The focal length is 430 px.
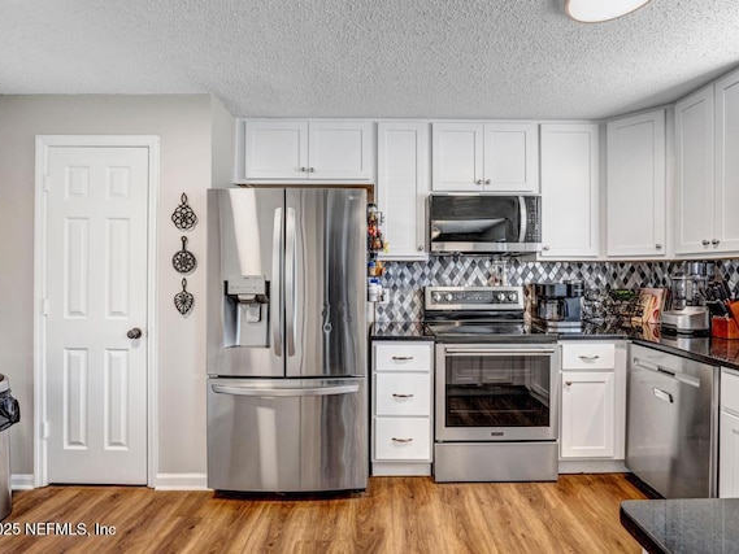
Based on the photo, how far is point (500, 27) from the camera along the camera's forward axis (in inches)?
74.8

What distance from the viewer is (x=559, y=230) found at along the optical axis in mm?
3003

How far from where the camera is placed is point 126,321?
2.68 m

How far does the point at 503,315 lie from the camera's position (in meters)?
3.16

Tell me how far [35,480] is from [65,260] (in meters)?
1.34

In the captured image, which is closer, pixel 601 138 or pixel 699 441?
pixel 699 441

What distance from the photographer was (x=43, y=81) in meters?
2.53

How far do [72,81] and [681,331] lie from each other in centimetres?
386

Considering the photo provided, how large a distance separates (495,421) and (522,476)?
380 mm

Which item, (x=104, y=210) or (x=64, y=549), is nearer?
(x=64, y=549)

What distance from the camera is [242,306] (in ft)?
8.18

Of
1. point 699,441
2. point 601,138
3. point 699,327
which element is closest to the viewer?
point 699,441

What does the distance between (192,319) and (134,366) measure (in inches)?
17.9

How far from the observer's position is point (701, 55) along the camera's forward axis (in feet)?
6.79

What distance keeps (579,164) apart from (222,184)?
96.6 inches

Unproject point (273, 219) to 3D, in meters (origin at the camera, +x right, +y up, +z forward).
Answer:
(-0.54, 0.32, 2.44)

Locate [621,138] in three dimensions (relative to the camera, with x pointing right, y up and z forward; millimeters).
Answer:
(1721, 948, 2877)

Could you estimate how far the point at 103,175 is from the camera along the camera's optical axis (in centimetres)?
268

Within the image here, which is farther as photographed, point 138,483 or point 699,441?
point 138,483

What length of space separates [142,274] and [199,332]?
497 millimetres

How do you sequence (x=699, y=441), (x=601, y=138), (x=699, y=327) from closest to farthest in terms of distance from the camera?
1. (x=699, y=441)
2. (x=699, y=327)
3. (x=601, y=138)

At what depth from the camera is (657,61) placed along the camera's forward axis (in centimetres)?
215

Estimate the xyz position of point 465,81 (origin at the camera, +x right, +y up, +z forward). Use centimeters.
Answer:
(55, 111, 242)
